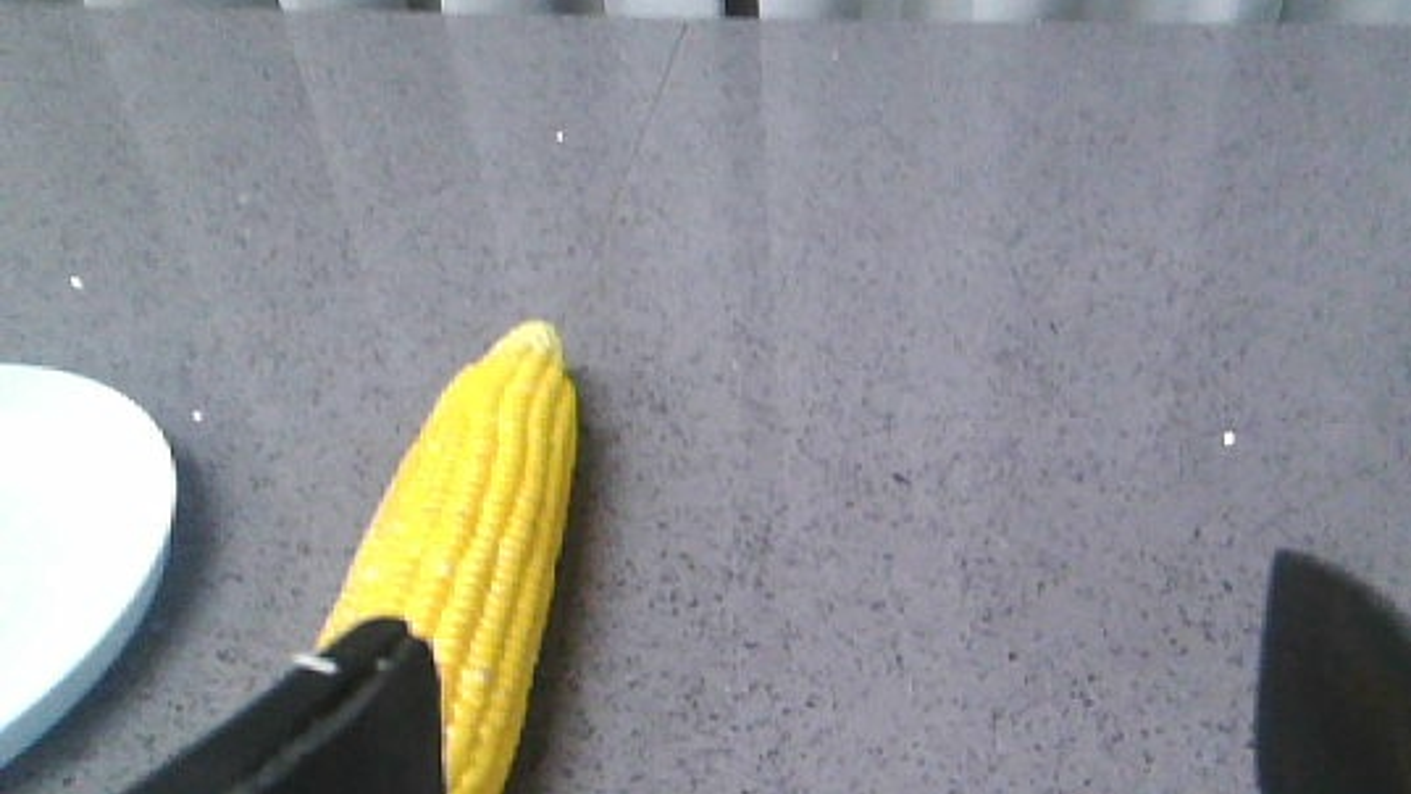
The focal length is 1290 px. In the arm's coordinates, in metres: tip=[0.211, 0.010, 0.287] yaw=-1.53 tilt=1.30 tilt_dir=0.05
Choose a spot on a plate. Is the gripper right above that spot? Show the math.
Plate: pixel (74, 558)
Spot straight below the gripper: below the picture
Error right in the picture ≈ -0.226 m
Error up in the picture ≈ 0.187 m
Picture right, in the arm's axes = (cos(yaw), sin(yaw)) = (cos(-1.53), sin(-1.53)) = (0.041, -0.999)
Picture up, in the arm's axes = (-sin(yaw), cos(yaw)) = (0.999, 0.041)
Move = error right × picture right + error up × picture up = -0.226 × (0.041, -0.999) + 0.187 × (0.999, 0.041) = (0.178, 0.233) m
Target = tip + move = (0.211, 0.010) + (0.178, 0.233) = (0.389, 0.243) m
Distance to move = √(0.178² + 0.233²) = 0.293 m
Lined up (within 0.02 m)? 0.293 ≥ 0.02, so no
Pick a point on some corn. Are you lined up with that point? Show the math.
Corn: pixel (474, 553)
Spot straight below the gripper: below the picture
Error right in the picture ≈ -0.098 m
Error up in the picture ≈ 0.151 m
Picture right, in the arm's axes = (cos(yaw), sin(yaw)) = (cos(-1.53), sin(-1.53)) = (0.041, -0.999)
Picture up, in the arm's axes = (-sin(yaw), cos(yaw)) = (0.999, 0.041)
Move = error right × picture right + error up × picture up = -0.098 × (0.041, -0.999) + 0.151 × (0.999, 0.041) = (0.147, 0.104) m
Target = tip + move = (0.211, 0.010) + (0.147, 0.104) = (0.358, 0.114) m
Distance to move = √(0.147² + 0.104²) = 0.180 m
Lined up (within 0.02 m)? 0.180 ≥ 0.02, so no
